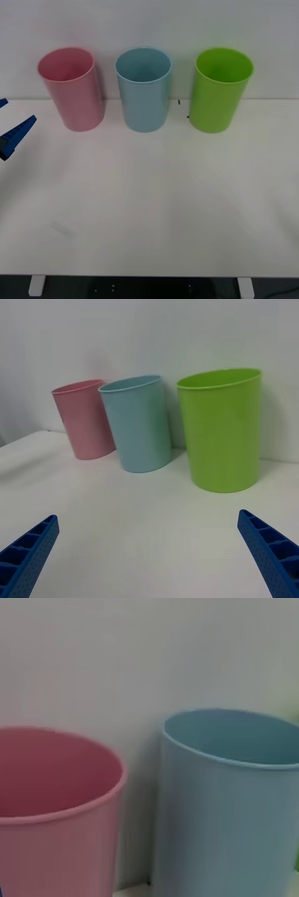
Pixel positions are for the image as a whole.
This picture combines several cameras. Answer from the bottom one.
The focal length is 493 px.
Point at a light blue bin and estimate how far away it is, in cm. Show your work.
Position in the image: (230, 852)
Endpoints: (155, 815), (297, 854)
Span in the image = √((297 − 155)² + (854 − 815)²) = 147 px
Real span ≈ 14.8 cm
Distance = focal length × real span ÷ span in the image = 493 × 14.8 ÷ 147 = 49.6 cm
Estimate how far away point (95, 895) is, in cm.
36.8
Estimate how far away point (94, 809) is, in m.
0.325
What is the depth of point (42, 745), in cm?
43.5
